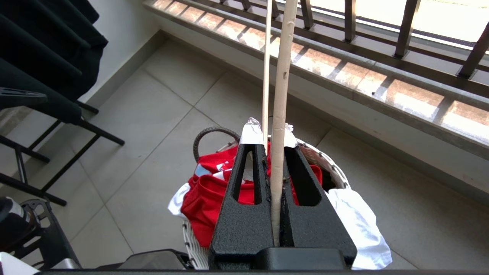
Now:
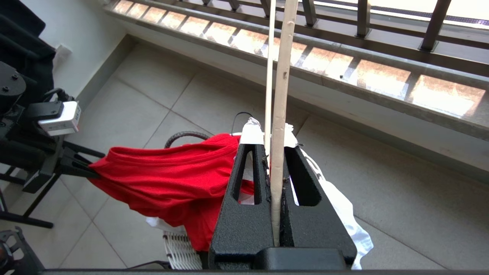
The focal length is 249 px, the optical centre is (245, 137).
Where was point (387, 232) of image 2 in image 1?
[400, 253]
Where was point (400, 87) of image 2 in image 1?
[432, 110]
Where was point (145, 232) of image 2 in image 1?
[156, 222]
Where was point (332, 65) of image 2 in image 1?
[365, 81]
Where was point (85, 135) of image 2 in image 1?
[107, 120]
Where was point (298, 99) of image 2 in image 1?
[323, 111]
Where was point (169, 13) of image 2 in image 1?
[206, 14]
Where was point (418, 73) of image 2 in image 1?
[452, 99]
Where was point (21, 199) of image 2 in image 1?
[40, 174]
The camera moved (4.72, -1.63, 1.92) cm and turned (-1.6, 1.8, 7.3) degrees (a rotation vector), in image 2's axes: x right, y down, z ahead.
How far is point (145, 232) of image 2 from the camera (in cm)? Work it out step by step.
Match in image 1: (156, 222)
Lens distortion: small
Without the rotation = (156, 222) rotated by (1.6, -1.8, -7.3) degrees = (159, 226)
Disparity in x = 159 - 145 = 14 px
Pixels from centre = 159 - 245 = -86 px
Depth = (focal length × move right - pixels from centre × move ahead) / disparity = (249 × 4.72 - (-86) × 1.92) / 14 = (1175.28 - (-165.12)) / 14 = 1340.4 / 14 = 95.7 cm
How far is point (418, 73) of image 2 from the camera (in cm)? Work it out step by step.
Match in image 1: (452, 99)
Lens distortion: small
Without the rotation = (452, 99) rotated by (1.6, -1.8, -7.3) degrees = (434, 68)
Disparity in x = 434 - 418 = 16 px
Pixels from centre = 434 - 245 = 189 px
Depth = (focal length × move right - pixels from centre × move ahead) / disparity = (249 × 4.72 - 189 × 1.92) / 16 = (1175.28 - 362.88) / 16 = 812.4 / 16 = 50.8 cm
